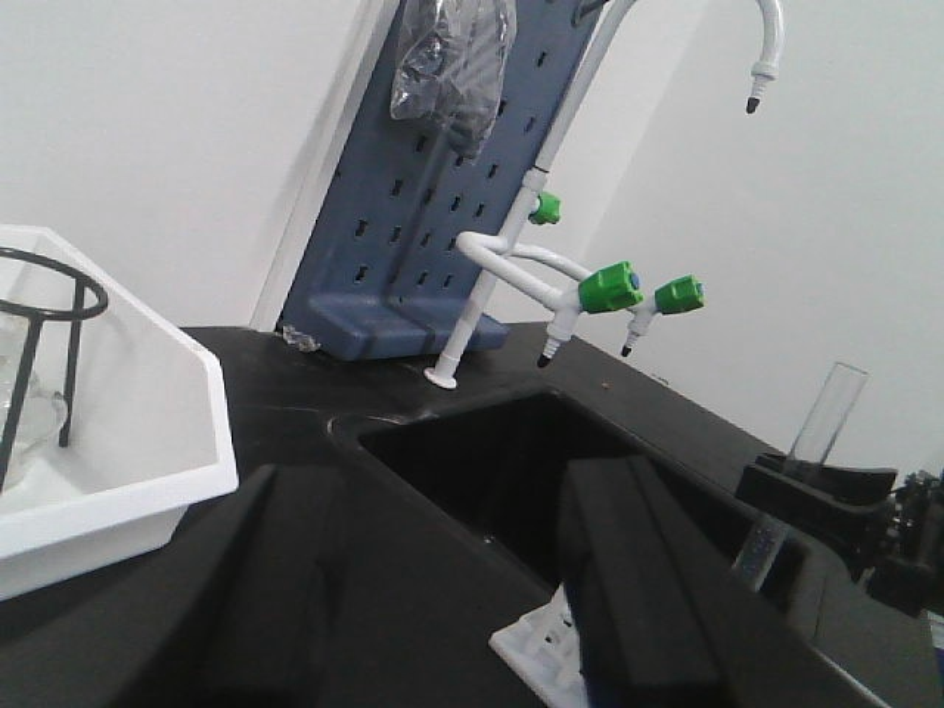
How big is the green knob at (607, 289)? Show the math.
True size ≈ 5.4 cm
Endpoints: (580, 299), (637, 280)
Apparent size = √((637 - 580)² + (299 - 280)²) = 60 px
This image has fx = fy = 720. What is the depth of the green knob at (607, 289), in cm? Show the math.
Depth = focal length · true size / apparent size = 720 · 5.4 / 60 = 64.8 cm
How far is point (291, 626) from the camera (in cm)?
8.0
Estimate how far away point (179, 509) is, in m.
0.41
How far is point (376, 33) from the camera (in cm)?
71.6
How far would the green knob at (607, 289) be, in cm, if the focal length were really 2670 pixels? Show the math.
Depth = focal length · true size / apparent size = 2670 · 5.4 / 60 = 240.3 cm
